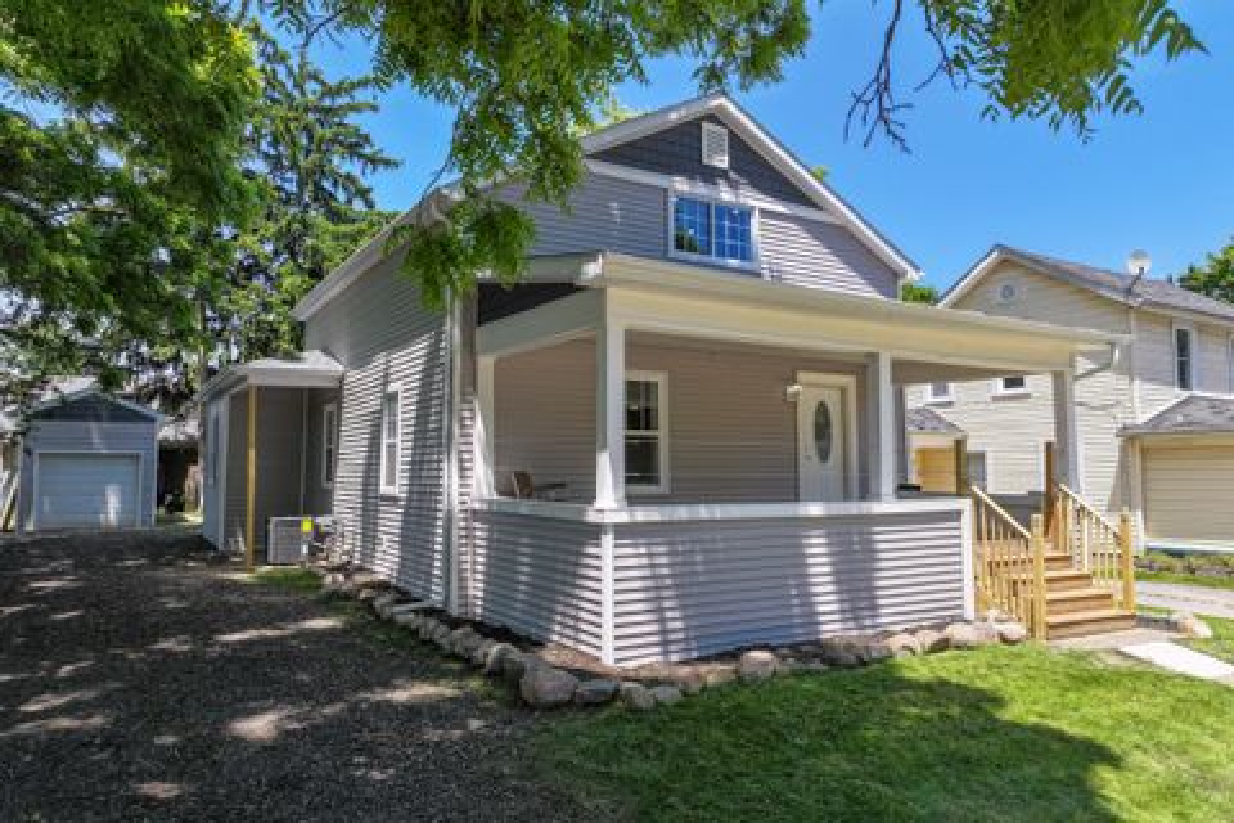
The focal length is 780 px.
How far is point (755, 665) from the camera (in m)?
6.15
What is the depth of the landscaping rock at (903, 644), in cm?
700.8
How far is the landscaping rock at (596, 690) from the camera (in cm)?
553.9
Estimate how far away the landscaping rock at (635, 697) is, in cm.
546.9
